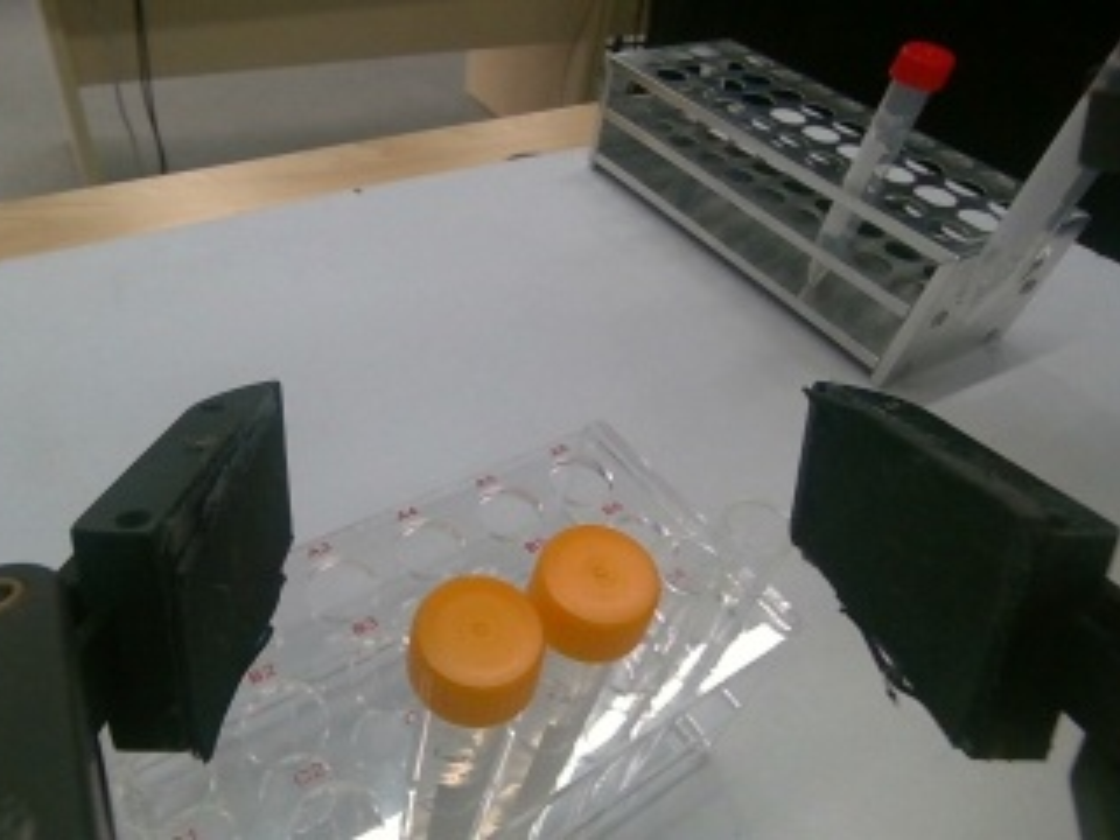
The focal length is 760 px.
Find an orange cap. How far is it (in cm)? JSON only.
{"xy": [596, 579], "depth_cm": 12.3}
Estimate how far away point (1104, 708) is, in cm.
6.2
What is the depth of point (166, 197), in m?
0.472
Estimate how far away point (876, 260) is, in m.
0.352
